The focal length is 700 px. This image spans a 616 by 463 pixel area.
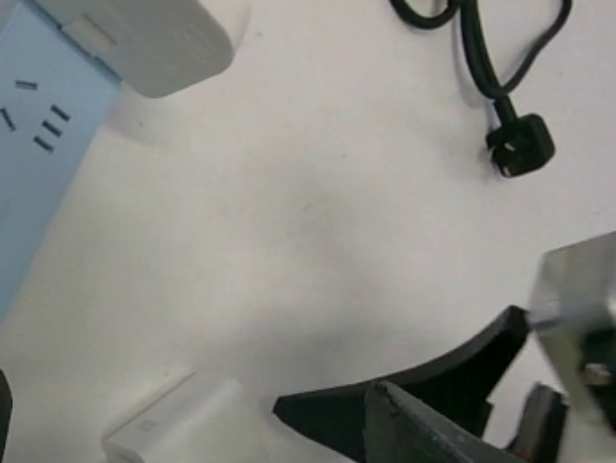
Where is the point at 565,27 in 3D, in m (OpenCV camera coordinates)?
(0.200, -0.158, 0.600)

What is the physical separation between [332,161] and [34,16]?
0.19 m

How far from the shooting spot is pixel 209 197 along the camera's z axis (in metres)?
0.32

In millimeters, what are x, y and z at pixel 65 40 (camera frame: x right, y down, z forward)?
(-81, -64, 233)

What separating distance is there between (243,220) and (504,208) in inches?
10.17

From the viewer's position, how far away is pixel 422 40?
44.6cm

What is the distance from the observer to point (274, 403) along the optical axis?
0.34 m

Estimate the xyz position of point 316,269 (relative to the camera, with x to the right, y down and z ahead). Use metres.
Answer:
(0.004, 0.020, 0.371)

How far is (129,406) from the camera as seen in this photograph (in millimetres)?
280

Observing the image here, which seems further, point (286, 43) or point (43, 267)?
point (286, 43)

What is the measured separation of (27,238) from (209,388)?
0.11 m

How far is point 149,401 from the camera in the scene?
0.29 meters

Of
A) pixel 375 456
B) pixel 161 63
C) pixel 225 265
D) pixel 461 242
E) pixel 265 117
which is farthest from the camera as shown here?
pixel 461 242

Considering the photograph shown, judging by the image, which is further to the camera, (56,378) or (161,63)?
(56,378)

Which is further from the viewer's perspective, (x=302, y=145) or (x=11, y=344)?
(x=302, y=145)

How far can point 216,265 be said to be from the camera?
318 millimetres

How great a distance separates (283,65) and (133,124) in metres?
0.10

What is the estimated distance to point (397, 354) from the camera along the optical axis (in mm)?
426

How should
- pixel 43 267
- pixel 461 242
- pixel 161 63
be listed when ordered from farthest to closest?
pixel 461 242, pixel 43 267, pixel 161 63

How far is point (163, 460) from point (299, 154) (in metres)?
0.17

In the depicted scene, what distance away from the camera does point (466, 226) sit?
48.6 cm

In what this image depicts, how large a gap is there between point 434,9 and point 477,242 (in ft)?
0.50

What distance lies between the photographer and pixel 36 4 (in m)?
0.23
